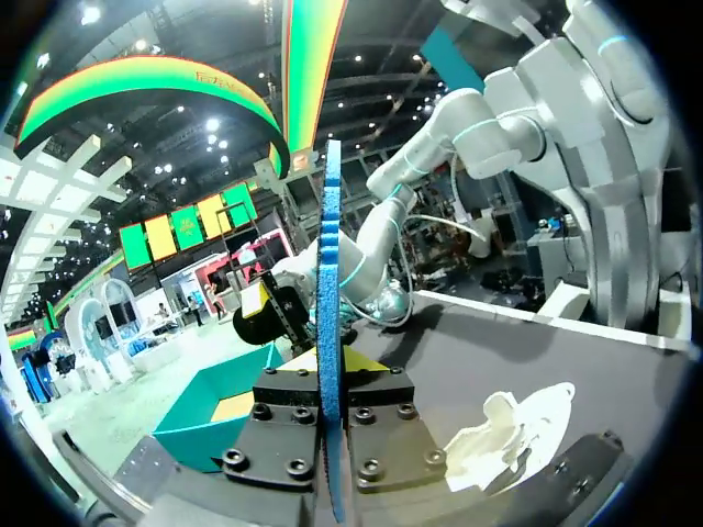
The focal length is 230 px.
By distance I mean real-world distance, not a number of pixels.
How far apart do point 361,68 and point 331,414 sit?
6412 millimetres

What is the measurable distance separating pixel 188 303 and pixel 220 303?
1.008m

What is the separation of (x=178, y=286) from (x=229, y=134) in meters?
4.400

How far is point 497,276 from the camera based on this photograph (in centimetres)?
224.1

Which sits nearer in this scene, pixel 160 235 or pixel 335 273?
pixel 335 273

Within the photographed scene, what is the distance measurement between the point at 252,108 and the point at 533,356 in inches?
215.83

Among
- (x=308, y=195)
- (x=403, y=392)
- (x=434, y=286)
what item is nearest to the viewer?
(x=403, y=392)

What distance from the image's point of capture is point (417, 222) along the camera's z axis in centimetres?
270.0

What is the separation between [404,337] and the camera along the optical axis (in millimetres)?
687

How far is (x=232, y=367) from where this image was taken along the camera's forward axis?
639mm

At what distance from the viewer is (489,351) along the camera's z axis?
1.409 feet

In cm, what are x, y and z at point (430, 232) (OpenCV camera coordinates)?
(116.6, -41.6, 299.4)

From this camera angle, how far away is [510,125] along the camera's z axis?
0.326 metres

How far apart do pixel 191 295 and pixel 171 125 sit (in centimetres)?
459.3

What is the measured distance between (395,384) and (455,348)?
54.0 centimetres

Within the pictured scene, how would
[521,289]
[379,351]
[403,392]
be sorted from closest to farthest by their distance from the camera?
[403,392] → [379,351] → [521,289]

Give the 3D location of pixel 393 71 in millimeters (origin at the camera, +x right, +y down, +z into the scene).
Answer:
(1326, -5093, 4544)

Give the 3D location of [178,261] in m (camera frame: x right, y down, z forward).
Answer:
(-4.813, -0.029, 5.533)

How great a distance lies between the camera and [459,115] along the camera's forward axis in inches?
13.31

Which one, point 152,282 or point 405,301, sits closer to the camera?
point 405,301

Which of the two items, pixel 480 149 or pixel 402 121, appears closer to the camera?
pixel 480 149

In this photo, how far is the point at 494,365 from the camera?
37.9 centimetres

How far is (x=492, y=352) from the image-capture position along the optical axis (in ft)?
1.373
